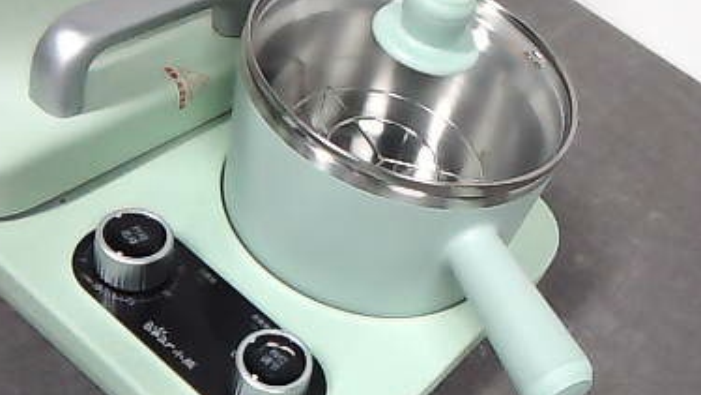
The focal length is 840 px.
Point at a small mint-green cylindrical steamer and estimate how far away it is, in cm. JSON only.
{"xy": [348, 188], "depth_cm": 34.2}
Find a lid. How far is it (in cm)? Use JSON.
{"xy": [402, 81], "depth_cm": 38.6}
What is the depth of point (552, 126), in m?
0.40
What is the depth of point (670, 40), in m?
0.73
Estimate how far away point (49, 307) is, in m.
0.36
